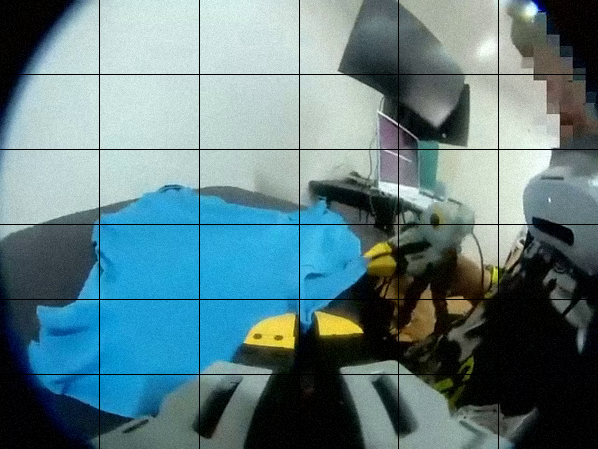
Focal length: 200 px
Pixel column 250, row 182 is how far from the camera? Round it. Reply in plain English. I'd estimate 94 cm.
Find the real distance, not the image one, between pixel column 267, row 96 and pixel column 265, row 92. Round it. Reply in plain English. I get 3 cm.
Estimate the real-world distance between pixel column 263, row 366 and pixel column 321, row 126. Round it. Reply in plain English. Looks like 138 cm.
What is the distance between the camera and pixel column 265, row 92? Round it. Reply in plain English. Its depth is about 78 cm.
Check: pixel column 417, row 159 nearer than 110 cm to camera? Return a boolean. true
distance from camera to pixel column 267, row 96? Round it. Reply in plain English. Roughly 80 cm.
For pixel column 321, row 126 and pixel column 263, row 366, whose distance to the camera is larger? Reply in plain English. Pixel column 321, row 126 is deeper.
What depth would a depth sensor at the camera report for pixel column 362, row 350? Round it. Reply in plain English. Close to 7 cm.
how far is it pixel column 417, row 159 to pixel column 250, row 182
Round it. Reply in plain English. 78 cm or so.
